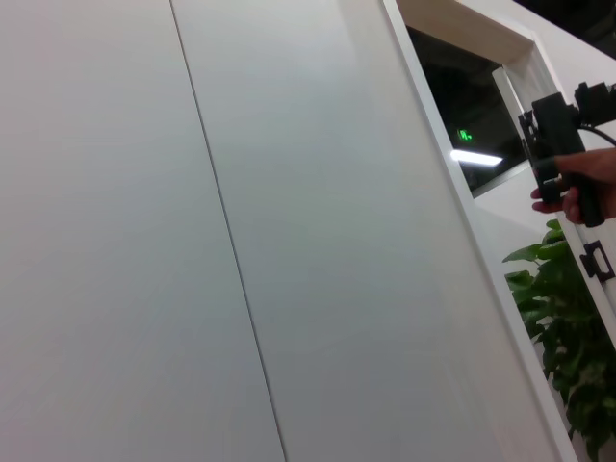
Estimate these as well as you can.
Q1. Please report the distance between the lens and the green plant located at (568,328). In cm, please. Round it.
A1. 207 centimetres, roughly.

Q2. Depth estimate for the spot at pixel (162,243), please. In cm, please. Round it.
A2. Close to 59 centimetres.

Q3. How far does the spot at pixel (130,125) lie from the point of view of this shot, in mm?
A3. That's 606 millimetres.

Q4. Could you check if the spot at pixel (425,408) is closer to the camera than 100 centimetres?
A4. Yes.

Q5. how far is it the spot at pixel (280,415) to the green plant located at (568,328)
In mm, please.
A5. My estimate is 1727 millimetres.

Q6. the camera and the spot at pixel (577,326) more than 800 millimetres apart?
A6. Yes.

